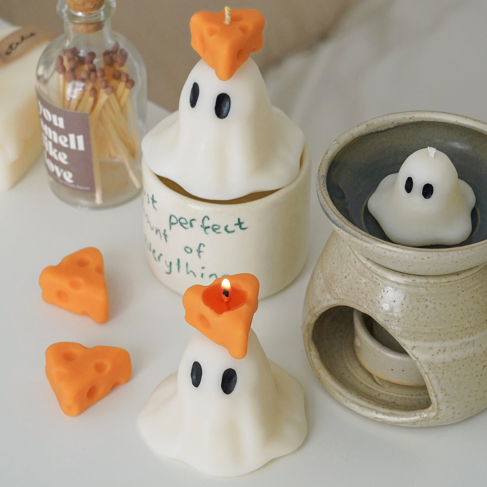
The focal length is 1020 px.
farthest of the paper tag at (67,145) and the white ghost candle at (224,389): The paper tag
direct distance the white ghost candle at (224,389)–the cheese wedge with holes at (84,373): 0.068 metres
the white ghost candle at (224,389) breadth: 0.080 metres
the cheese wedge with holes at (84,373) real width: 0.036 metres
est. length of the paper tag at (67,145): 0.054 metres
